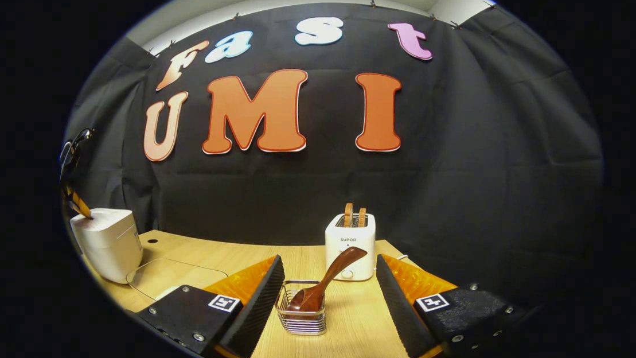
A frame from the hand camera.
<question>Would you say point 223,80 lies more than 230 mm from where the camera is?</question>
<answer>Yes.</answer>
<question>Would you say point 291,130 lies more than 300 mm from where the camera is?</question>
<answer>Yes.</answer>
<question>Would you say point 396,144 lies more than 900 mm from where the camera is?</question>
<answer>No.</answer>
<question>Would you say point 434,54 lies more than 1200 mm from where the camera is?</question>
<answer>No.</answer>
